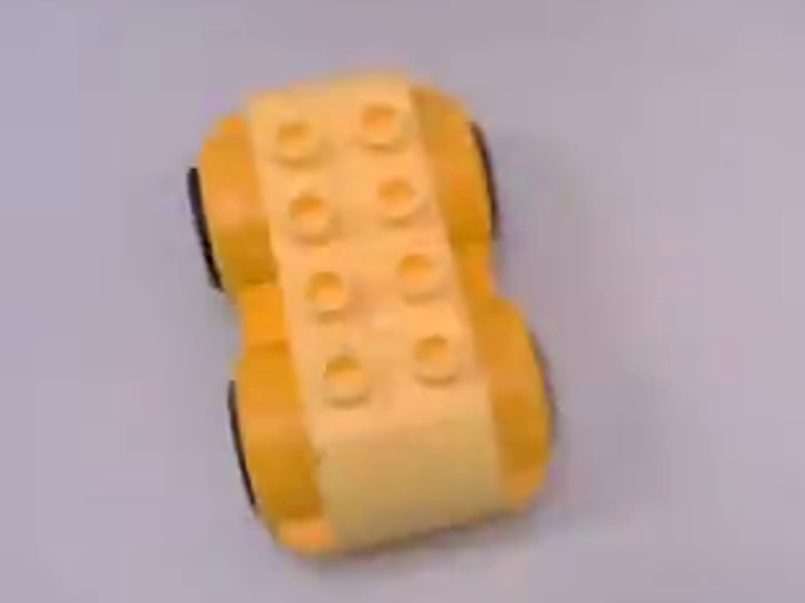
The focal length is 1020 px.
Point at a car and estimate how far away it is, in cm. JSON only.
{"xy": [366, 285], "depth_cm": 18.2}
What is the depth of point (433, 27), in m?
0.254
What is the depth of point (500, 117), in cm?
24.5
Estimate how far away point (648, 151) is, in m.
0.246
